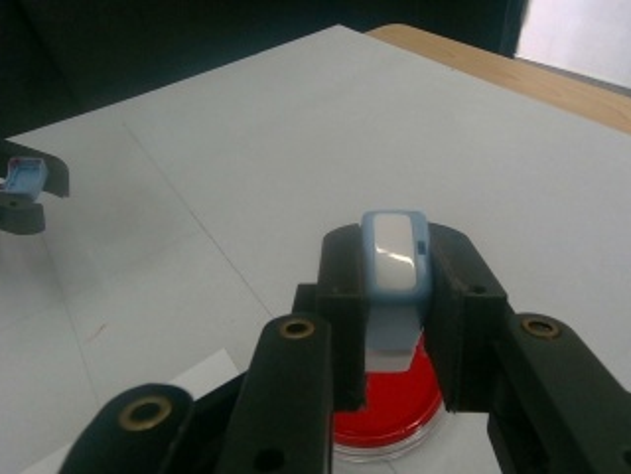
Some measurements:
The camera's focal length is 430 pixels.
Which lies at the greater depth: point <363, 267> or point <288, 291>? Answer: Point <288, 291>
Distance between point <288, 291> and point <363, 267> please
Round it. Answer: 0.17 m
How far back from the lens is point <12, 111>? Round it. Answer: 1.05 m
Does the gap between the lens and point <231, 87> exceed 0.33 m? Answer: Yes
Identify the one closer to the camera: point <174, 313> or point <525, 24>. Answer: Point <174, 313>
